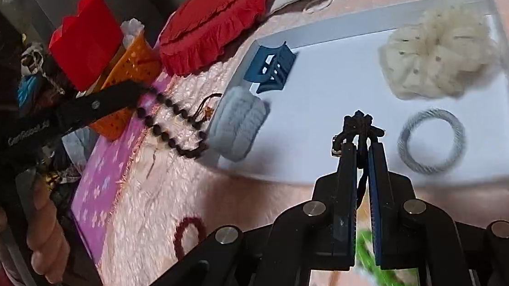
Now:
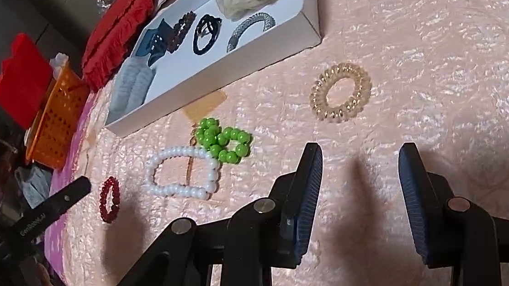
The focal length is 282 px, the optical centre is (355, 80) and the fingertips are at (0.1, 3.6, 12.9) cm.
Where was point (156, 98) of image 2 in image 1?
[288, 173]
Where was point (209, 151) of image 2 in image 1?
[374, 274]
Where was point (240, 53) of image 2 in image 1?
[442, 186]
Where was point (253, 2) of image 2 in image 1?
[433, 89]
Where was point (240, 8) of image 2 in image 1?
[414, 90]
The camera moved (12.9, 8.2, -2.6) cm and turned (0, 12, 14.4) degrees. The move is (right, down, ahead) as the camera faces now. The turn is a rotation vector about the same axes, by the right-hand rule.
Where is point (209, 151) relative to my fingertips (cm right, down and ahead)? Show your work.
Same point in image 1: (374, 274)
Lens distortion: too large to triangulate
Depth by eye ≈ 19.9 cm
Right of the camera ≈ -11.7 cm
Down from the camera ≈ 5.7 cm
Offset = (right, down, depth) − fingertips = (-11.7, 5.7, 19.9) − (0.1, 3.6, 12.9) = (-11.8, 2.1, 7.0) cm
Between the fingers? no
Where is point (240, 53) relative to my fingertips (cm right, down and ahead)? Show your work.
Same point in image 1: (442, 186)
Lens distortion: too large to triangulate
Depth by eye ≈ 21.4 cm
Right of the camera ≈ -9.3 cm
Down from the camera ≈ -2.2 cm
Offset = (right, down, depth) − fingertips = (-9.3, -2.2, 21.4) − (0.1, 3.6, 12.9) = (-9.4, -5.8, 8.5) cm
Between the fingers? no
